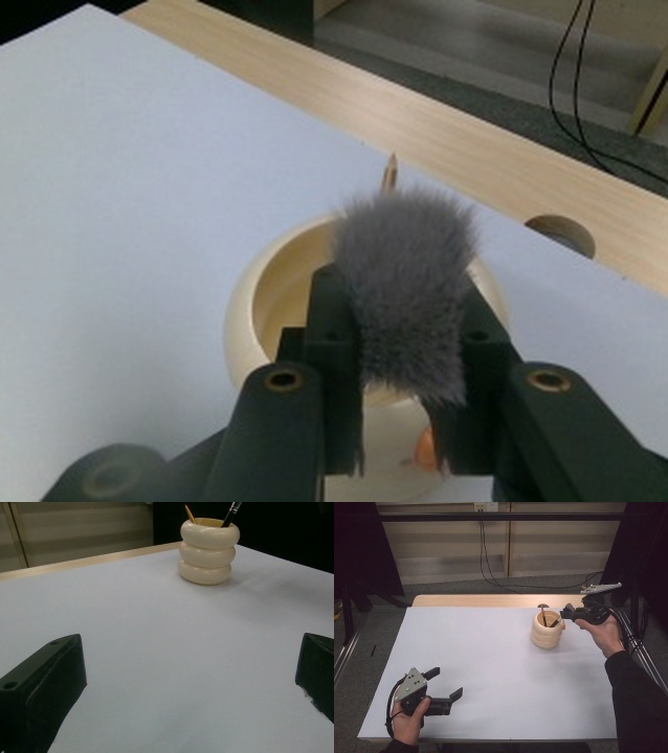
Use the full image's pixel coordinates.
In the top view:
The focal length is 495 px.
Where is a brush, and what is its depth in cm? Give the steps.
Position in the image: (407, 282)
Opposite edges: (347, 288), (465, 299)
Apparent span = √((465 − 347)² + (299 − 288)²) = 119 px
True span ≈ 2.1 cm
Distance from the camera = focal length × true span / apparent span = 495 × 2.1 / 119 = 8.7 cm
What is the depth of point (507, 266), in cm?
30.0
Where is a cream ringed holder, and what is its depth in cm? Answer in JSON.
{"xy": [276, 307], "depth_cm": 19.2}
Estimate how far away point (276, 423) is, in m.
0.062
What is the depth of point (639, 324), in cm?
27.2
